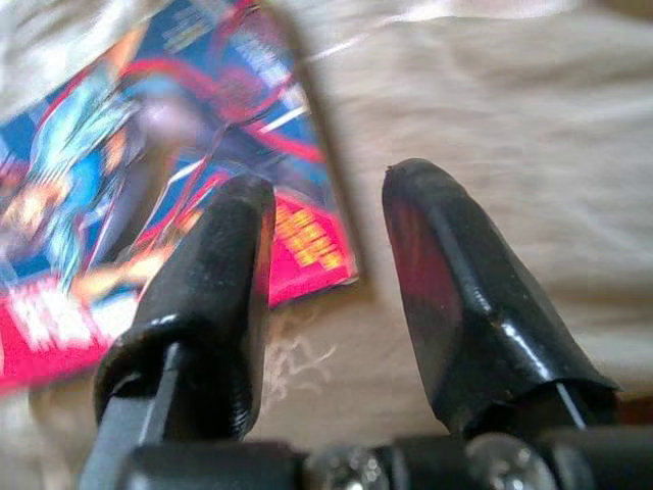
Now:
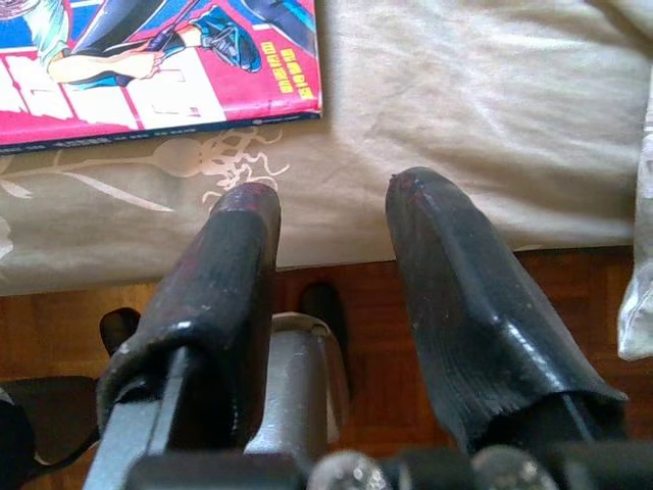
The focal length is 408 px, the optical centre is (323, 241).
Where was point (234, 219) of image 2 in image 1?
on the gripper
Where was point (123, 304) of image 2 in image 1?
hidden
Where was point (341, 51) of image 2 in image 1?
[367, 192]
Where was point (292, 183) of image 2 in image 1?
[345, 366]
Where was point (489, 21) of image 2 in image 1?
[554, 100]
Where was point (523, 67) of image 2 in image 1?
[632, 145]
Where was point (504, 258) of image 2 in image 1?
on the gripper
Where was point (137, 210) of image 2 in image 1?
hidden
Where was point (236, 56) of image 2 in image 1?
hidden
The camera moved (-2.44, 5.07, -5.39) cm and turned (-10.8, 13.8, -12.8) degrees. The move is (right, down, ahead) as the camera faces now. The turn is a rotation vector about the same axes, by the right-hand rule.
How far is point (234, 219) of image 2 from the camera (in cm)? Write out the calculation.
In image 1: it moves with the camera, so can't triangulate
Estimated depth ≈ 7.0 cm
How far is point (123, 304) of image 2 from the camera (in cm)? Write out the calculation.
In image 1: hidden, so can't triangulate
Estimated depth ≈ 77.2 cm
